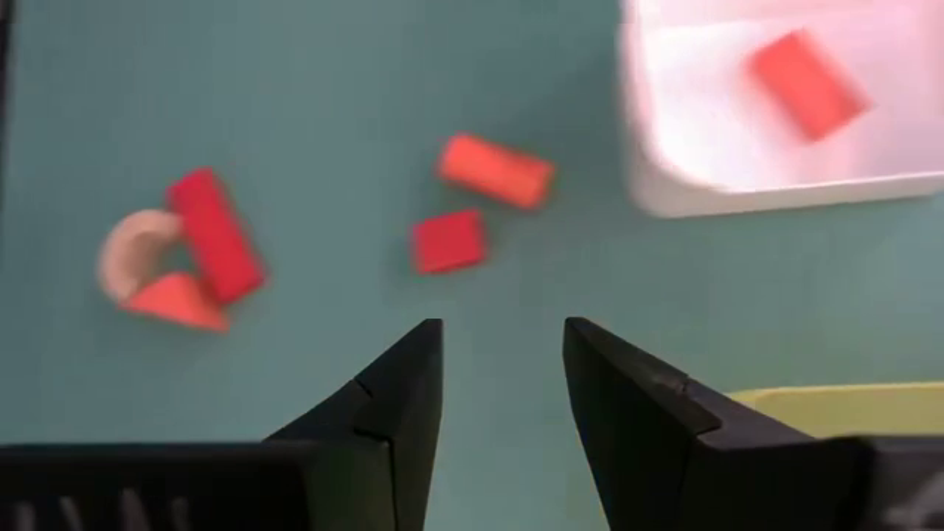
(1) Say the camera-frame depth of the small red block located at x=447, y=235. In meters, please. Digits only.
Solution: 0.281
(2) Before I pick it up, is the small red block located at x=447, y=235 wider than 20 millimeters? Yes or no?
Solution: yes
